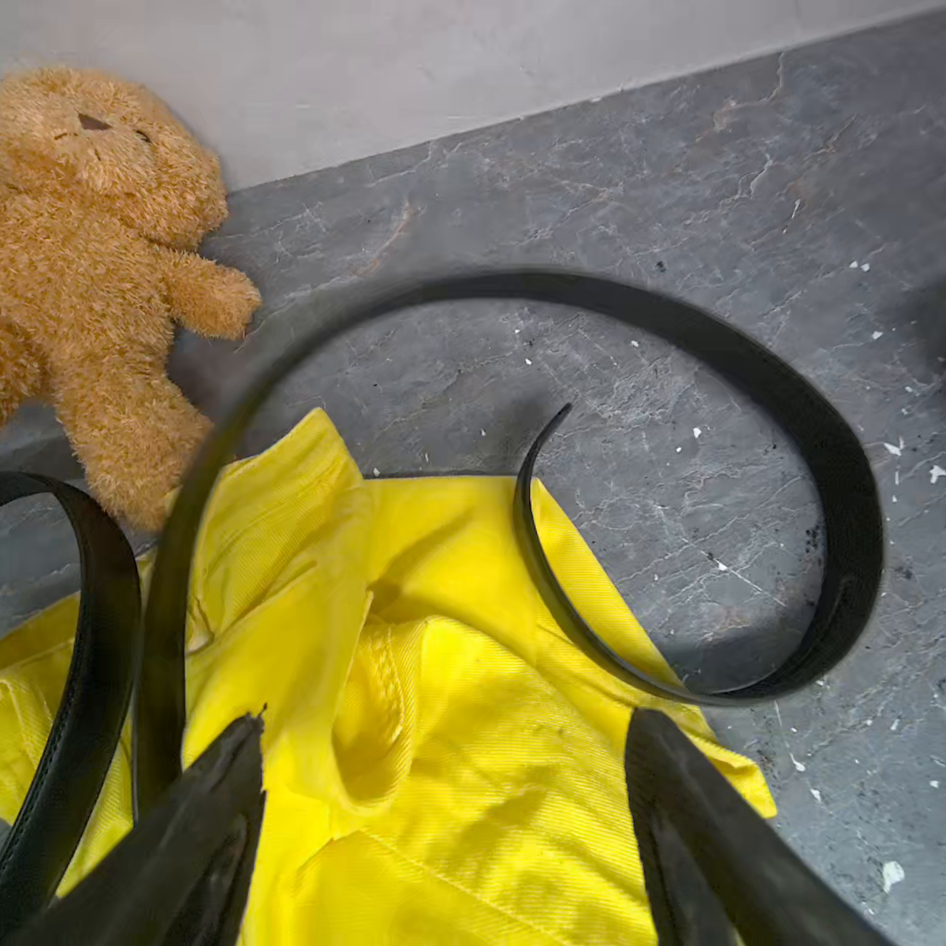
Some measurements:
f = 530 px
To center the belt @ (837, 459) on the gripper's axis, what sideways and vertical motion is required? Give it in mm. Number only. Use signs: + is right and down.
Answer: (+226, +55)
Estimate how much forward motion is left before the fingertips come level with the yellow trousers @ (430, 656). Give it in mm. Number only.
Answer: 124
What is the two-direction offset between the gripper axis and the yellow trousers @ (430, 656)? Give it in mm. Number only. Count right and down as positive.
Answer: (-8, +110)
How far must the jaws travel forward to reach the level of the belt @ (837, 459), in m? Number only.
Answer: 0.21
